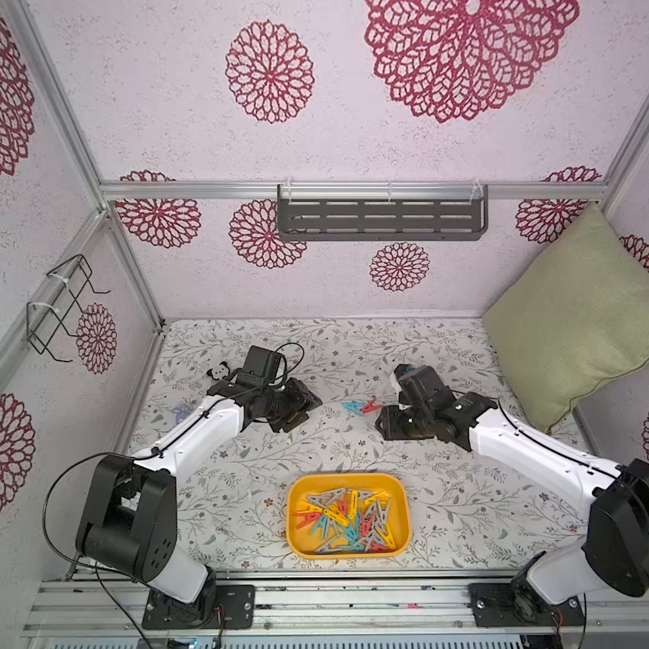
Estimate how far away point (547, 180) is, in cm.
96.3
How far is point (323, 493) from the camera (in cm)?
88.1
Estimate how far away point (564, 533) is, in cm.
84.6
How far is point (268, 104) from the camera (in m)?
0.825
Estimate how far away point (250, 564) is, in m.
0.809
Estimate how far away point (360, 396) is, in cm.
108.3
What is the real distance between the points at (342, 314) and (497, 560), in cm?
77.2
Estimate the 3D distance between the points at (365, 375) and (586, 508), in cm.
68.9
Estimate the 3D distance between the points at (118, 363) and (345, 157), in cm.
77.1
